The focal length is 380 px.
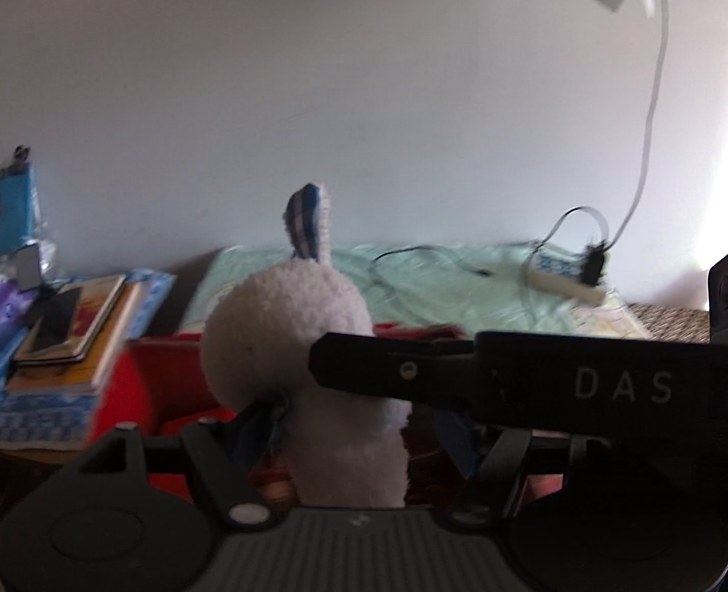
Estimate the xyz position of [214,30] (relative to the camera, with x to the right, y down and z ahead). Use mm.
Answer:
(-250, -449, 483)

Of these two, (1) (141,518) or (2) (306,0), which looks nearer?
(1) (141,518)

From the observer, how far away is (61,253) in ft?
2.127

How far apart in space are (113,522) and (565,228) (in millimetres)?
894

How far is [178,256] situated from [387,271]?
0.425m

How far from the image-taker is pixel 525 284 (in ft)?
2.134

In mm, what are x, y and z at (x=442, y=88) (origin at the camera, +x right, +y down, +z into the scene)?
(137, -367, 587)

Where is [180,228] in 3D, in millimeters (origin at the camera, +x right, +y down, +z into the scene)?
(-361, -135, 674)

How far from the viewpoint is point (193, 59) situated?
19.92 inches

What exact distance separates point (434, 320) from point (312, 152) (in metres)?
0.358

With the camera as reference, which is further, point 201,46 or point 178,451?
point 201,46

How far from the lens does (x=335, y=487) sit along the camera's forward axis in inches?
4.70

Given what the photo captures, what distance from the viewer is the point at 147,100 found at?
530mm

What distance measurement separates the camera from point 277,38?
51.0cm

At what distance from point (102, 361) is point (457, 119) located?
2.277 ft

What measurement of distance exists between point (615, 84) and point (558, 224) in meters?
0.358

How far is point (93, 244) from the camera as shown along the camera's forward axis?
65.6 cm

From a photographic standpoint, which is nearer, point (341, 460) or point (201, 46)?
point (341, 460)

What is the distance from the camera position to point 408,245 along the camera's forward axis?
2.451ft

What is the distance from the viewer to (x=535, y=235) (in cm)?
76.7

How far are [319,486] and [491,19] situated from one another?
728 mm

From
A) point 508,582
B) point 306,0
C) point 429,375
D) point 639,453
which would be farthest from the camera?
point 306,0

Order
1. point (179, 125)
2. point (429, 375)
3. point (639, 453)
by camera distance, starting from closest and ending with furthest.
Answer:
point (639, 453)
point (429, 375)
point (179, 125)
